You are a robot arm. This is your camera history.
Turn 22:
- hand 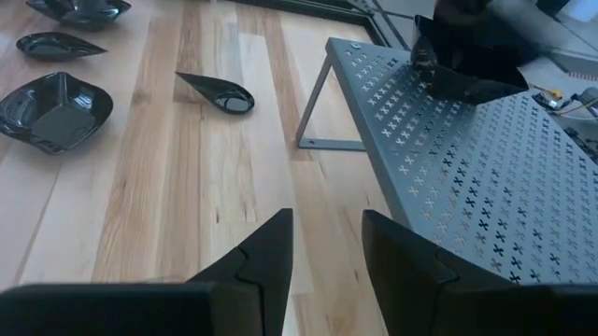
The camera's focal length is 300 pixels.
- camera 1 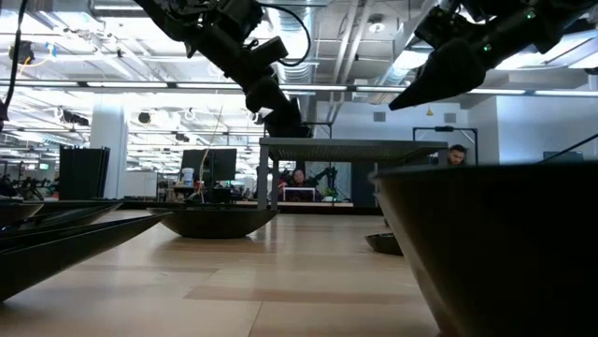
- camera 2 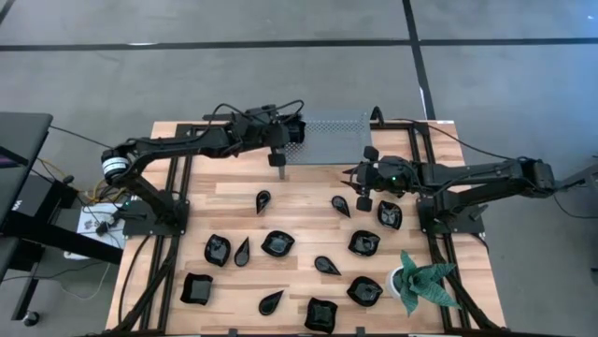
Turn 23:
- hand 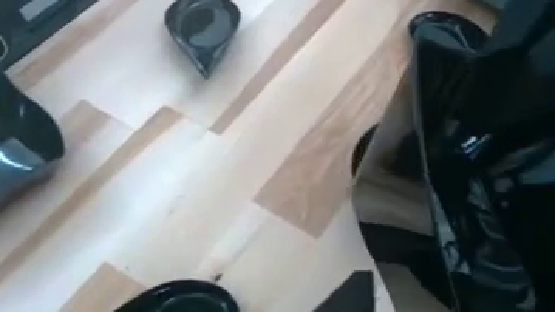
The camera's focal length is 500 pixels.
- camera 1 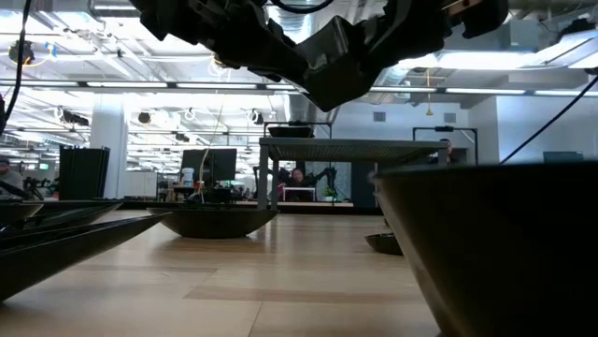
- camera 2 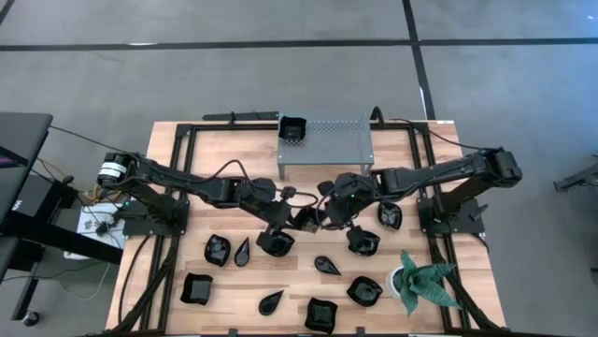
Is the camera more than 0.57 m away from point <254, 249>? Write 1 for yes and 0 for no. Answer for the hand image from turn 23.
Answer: 0
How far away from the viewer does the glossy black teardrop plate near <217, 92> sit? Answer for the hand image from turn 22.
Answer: 0.375 m
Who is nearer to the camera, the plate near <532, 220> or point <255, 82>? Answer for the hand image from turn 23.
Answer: The plate near <532, 220>
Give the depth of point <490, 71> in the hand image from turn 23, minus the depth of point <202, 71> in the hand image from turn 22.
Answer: -0.285 m
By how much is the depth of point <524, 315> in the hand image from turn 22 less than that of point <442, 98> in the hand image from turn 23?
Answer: 0.095 m
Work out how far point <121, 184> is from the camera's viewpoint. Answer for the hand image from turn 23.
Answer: 0.313 m
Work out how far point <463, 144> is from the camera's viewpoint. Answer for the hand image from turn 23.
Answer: 0.131 m
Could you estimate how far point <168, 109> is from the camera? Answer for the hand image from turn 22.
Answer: 0.353 m
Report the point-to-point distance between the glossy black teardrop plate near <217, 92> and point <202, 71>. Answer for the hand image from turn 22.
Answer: 0.064 m
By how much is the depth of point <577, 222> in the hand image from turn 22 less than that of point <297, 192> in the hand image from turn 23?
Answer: 0.100 m
